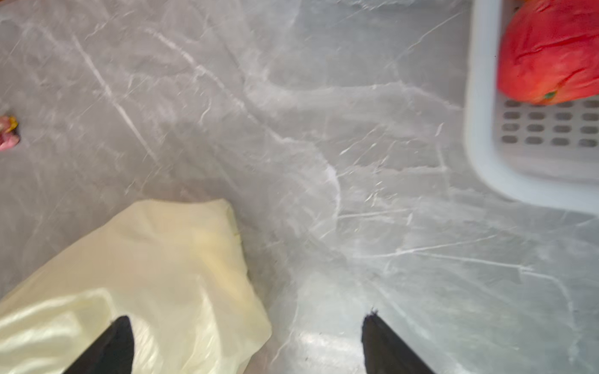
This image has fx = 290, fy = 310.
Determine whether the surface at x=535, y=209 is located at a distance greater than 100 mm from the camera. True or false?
True.
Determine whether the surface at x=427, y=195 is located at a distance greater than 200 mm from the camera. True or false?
True.
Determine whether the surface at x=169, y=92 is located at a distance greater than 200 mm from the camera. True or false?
True.
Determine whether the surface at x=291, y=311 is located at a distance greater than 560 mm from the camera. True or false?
False.
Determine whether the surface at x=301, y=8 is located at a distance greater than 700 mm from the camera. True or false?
False.
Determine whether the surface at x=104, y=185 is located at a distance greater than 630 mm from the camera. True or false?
False.
